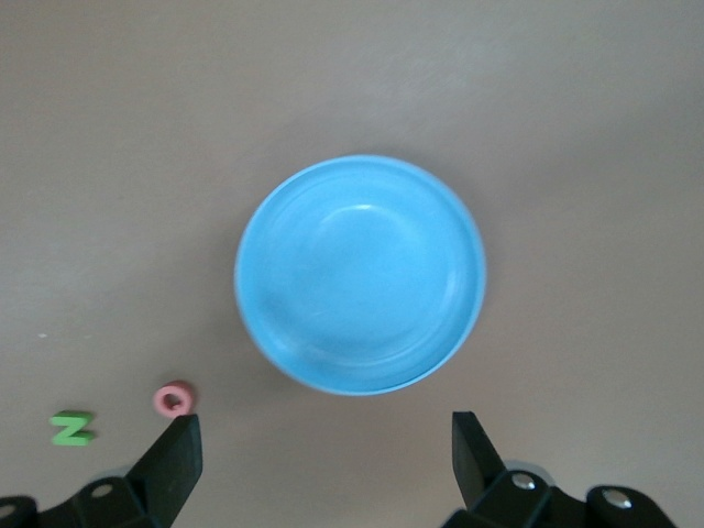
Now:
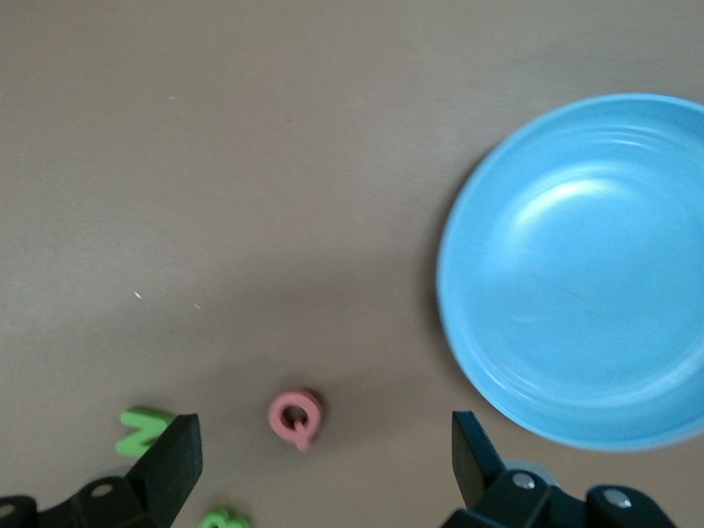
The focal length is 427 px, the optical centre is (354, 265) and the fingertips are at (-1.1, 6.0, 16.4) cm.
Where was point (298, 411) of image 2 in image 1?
[175, 397]
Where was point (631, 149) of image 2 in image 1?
[371, 187]
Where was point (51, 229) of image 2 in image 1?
out of view
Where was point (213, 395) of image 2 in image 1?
[114, 395]
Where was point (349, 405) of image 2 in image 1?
[211, 387]
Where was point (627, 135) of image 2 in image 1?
[363, 179]
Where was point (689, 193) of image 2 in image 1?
[412, 214]
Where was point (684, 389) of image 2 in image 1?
[435, 339]
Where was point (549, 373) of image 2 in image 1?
[343, 348]
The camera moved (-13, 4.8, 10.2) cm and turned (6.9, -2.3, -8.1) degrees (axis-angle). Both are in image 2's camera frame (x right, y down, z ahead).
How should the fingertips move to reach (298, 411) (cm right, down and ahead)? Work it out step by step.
In image 1: (175, 397)
Lens distortion: small
With the camera's turn undone = (175, 397) rotated by (-6.9, 2.3, 8.1) degrees = (167, 426)
Shift in x = 167 - 298 = -131 px
Pixels from centre = 167 - 354 = -187 px
Depth = (focal length * move right - pixels from centre * move ahead) / shift = (427 * (-13) - (-187) * 10.2) / (-131) = (-5551 - (-1907.4)) / (-131) = -3643.6 / (-131) = 27.8 cm
Right of the camera = (x - centre x) * depth / focal length = (298 - 354) * 27.8 / 427 = -3.6 cm
Down from the camera = (y - centre y) * depth / focal length = (411 - 265) * 27.8 / 427 = 9.5 cm
Offset = (right, down, depth) - fingertips = (-3.6, 9.5, 27.8) - (-1.1, 6.0, 16.4) = (-2.5, 3.5, 11.4) cm
Between the fingers? no
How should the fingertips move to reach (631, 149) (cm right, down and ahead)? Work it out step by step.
In image 1: (371, 187)
Lens distortion: small
With the camera's turn undone = (371, 187) rotated by (-6.9, 2.3, 8.1) degrees = (395, 243)
Shift in x = 395 - 631 = -236 px
Pixels from centre = 395 - 354 = 41 px
Depth = (focal length * move right - pixels from centre * move ahead) / shift = (427 * (-13) - 41 * 10.2) / (-236) = (-5551 - 418.2) / (-236) = -5969.2 / (-236) = 25.3 cm
Right of the camera ≈ 16.6 cm
Down from the camera ≈ -7.0 cm
Offset = (right, down, depth) - fingertips = (16.6, -7.0, 25.3) - (-1.1, 6.0, 16.4) = (17.7, -13.0, 8.9) cm
Between the fingers? no
